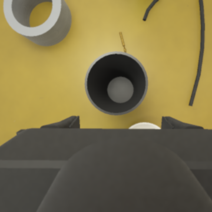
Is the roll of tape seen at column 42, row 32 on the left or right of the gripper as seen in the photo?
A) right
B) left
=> B) left
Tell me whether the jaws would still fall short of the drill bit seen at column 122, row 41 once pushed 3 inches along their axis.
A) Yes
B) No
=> A) Yes
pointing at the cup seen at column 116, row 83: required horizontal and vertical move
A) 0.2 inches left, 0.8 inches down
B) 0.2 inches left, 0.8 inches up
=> B) 0.2 inches left, 0.8 inches up
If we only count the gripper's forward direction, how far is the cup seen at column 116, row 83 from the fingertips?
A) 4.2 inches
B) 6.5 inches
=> B) 6.5 inches
